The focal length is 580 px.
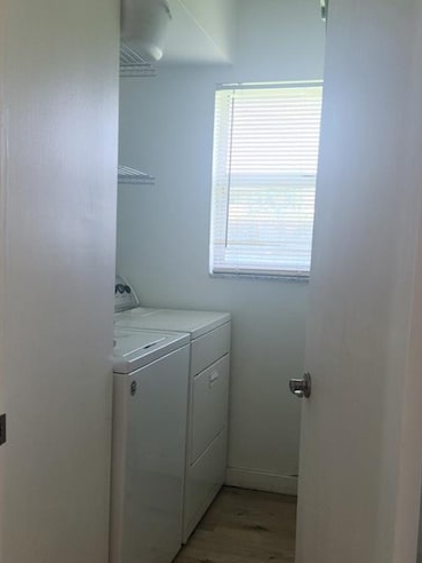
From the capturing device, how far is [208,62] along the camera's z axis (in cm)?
304

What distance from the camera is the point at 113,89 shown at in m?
1.68

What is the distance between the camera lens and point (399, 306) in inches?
37.5

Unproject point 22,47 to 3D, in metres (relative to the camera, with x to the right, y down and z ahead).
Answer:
(-0.38, -0.47, 1.18)

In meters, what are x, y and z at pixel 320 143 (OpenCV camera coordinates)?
(0.28, -0.36, 1.56)

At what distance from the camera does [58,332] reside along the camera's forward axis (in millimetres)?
1400

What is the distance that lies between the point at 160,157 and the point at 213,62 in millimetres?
549

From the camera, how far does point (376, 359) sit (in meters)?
1.05

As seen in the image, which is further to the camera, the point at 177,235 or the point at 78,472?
the point at 177,235

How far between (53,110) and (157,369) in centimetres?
99

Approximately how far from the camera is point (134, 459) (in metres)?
1.84

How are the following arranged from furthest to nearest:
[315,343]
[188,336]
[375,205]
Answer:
[188,336], [315,343], [375,205]

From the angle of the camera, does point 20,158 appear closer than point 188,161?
Yes

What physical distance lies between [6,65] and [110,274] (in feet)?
2.46

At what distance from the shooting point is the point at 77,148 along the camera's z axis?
1.46 meters

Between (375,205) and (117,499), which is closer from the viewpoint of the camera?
(375,205)

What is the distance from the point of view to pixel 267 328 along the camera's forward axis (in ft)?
10.3

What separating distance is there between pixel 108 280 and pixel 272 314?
5.10 ft

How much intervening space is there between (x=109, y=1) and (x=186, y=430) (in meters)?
1.61

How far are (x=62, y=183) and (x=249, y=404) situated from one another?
2.09 metres

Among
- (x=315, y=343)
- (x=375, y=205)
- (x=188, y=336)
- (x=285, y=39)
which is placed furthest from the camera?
(x=285, y=39)

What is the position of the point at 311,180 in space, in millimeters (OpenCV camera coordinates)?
(513, -517, 3057)

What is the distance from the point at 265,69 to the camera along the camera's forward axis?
3076 mm
